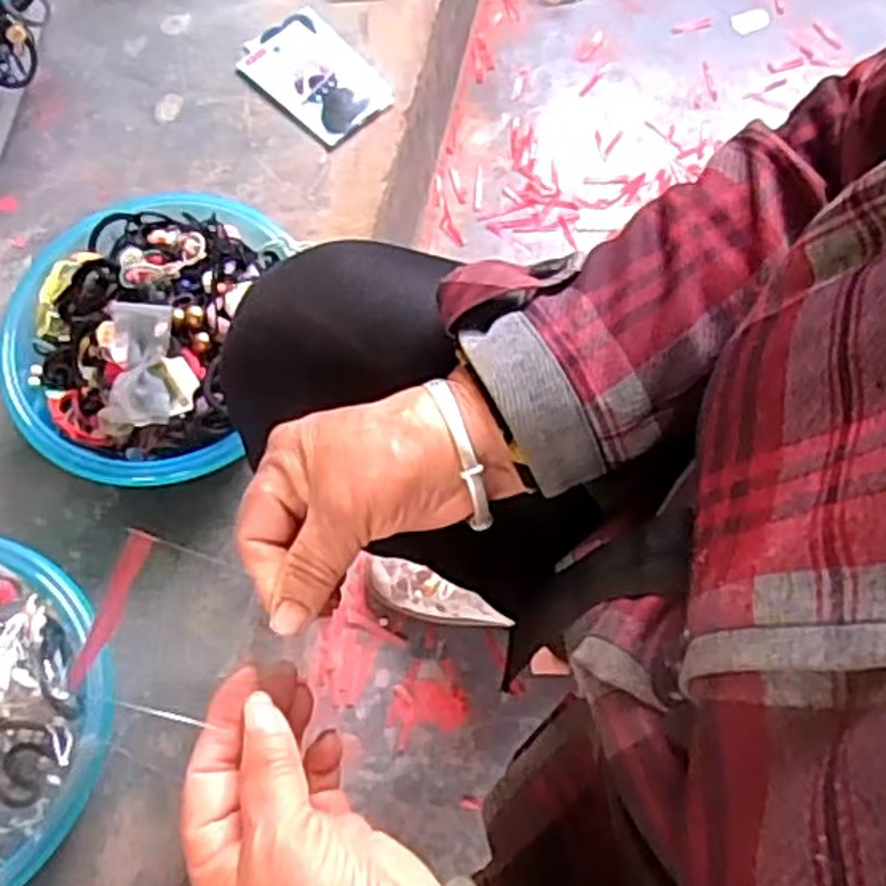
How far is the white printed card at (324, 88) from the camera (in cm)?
82.4
